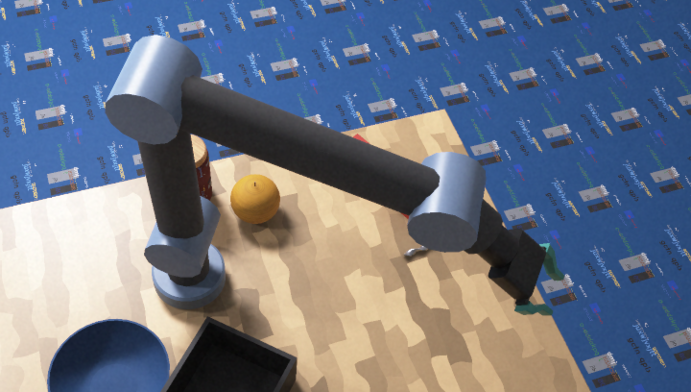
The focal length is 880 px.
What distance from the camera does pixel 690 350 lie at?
2292 millimetres

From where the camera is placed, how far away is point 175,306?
1374 millimetres

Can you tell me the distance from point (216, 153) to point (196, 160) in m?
1.172

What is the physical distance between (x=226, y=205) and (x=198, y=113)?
490mm

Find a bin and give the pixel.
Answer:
(225, 383)

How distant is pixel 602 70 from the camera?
284.6 centimetres

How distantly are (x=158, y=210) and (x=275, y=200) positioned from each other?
0.279 meters

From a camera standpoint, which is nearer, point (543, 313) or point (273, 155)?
point (273, 155)

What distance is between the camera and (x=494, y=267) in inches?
45.74

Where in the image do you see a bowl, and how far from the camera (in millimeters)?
(107,375), 1305 millimeters

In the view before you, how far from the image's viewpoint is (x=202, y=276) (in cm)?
136.2

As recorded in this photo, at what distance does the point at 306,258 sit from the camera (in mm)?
1447

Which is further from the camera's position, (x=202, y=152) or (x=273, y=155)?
(x=202, y=152)

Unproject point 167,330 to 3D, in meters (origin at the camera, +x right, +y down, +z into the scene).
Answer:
(-0.276, 0.208, 1.358)

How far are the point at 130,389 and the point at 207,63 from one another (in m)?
1.615

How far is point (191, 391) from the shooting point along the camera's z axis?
1.300 metres

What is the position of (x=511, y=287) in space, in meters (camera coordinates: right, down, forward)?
(0.219, 0.121, 1.159)

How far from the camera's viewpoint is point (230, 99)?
40.66 inches

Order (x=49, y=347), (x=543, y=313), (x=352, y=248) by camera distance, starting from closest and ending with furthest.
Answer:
1. (x=543, y=313)
2. (x=49, y=347)
3. (x=352, y=248)
